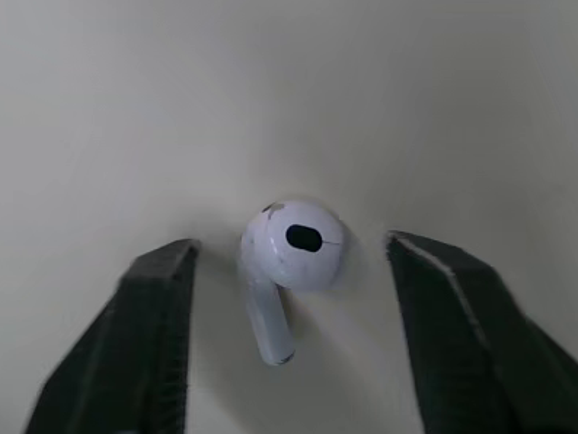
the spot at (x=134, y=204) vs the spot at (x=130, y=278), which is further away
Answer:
the spot at (x=134, y=204)
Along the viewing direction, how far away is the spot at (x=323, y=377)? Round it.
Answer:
4 inches
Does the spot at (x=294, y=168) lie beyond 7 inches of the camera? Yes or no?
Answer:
no
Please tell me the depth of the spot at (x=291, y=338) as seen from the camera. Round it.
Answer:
4 inches
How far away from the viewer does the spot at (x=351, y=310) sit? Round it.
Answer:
4 inches
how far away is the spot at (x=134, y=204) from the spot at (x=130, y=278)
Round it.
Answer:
1 inch
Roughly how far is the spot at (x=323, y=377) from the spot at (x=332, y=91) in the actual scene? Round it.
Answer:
2 inches
